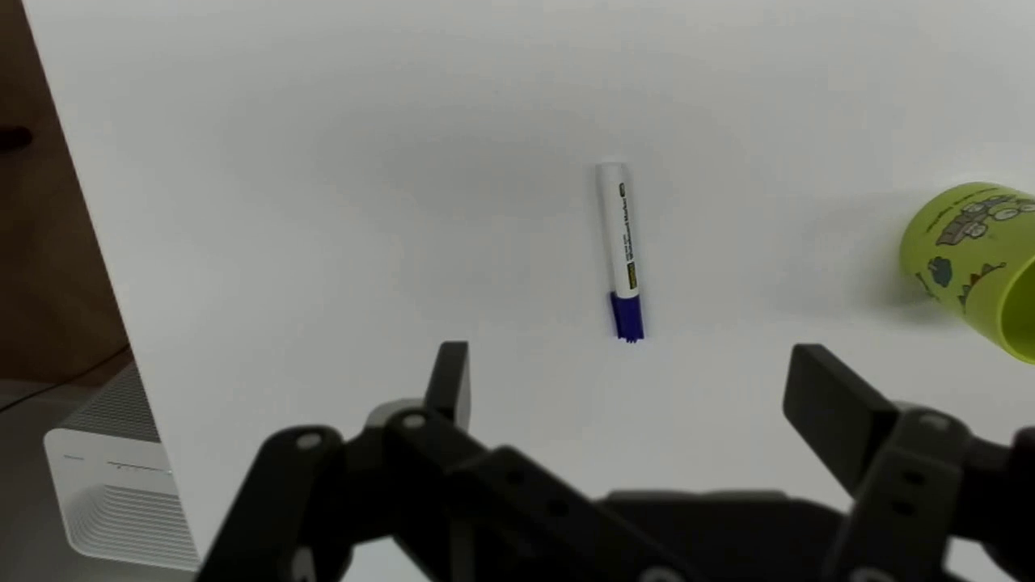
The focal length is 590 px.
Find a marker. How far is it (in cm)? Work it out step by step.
Location: (622, 250)
Endpoints: (611, 162), (630, 341)
Apparent size = sqrt((630 - 611)^2 + (341 - 162)^2) = 180 px
Real size ≈ 13.2 cm
Distance = focal length * real size / apparent size = 590 * 13.2 / 180 = 43.3 cm
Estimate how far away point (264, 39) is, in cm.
37.2
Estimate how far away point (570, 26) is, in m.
0.361
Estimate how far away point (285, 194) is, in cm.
41.4
